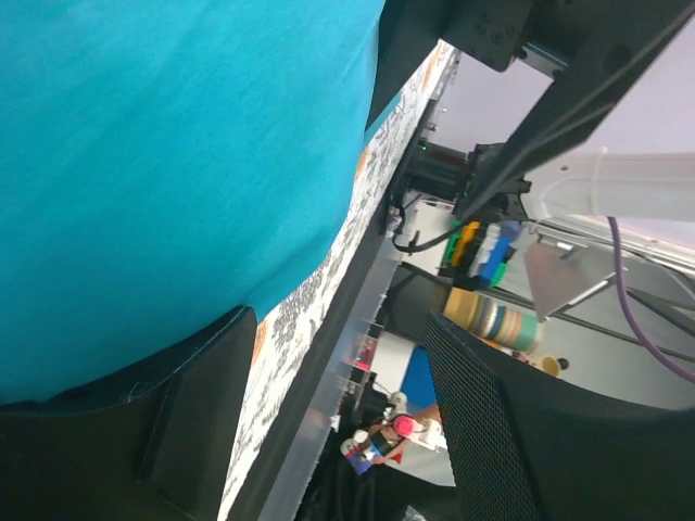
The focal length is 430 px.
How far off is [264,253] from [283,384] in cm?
16.5

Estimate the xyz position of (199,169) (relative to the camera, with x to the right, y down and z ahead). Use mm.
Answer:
(-32, -22, 97)

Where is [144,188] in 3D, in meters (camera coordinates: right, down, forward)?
(-0.039, -0.015, 0.085)

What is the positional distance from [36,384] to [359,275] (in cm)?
38.8

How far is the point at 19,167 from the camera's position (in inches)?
2.38

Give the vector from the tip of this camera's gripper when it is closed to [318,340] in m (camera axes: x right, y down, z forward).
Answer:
(-0.015, 0.045, 0.205)

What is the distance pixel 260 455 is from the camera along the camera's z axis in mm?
287

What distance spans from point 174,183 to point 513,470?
0.086m

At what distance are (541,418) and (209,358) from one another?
72 millimetres

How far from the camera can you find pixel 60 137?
0.064 meters

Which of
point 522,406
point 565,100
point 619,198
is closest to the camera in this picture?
point 522,406

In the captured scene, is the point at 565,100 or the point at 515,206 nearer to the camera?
the point at 565,100

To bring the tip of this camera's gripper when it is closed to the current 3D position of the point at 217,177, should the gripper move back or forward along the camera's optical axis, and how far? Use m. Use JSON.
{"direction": "back", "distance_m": 0.045}

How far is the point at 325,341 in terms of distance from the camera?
38.7cm

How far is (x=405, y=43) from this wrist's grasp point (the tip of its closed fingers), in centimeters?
12.7

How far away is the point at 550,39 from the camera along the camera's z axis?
19.3 centimetres

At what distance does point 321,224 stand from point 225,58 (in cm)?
9.2

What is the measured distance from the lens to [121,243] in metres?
0.085

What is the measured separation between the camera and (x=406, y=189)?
0.514m

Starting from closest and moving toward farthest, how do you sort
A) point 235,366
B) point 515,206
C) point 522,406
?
point 522,406
point 235,366
point 515,206

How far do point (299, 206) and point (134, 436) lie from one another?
0.098 m

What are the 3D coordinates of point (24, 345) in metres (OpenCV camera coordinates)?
(-0.054, 0.014, 0.073)

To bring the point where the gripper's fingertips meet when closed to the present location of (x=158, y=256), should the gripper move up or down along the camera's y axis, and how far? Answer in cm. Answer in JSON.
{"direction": "up", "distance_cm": 2.0}

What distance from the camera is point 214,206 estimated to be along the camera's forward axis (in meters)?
0.108

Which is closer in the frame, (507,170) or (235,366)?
(235,366)

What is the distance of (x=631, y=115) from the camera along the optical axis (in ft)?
2.156

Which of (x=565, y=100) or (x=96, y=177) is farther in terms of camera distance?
(x=565, y=100)
